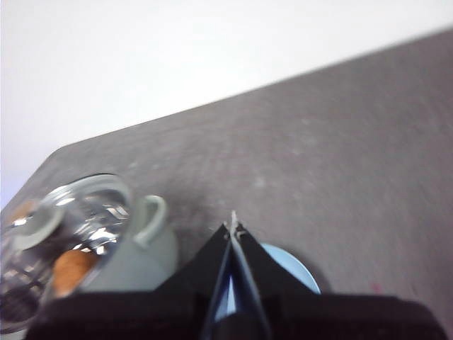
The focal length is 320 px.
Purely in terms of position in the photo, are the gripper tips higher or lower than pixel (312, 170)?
lower
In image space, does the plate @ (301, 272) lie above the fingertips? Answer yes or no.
no
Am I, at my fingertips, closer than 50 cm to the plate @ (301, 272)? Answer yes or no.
yes
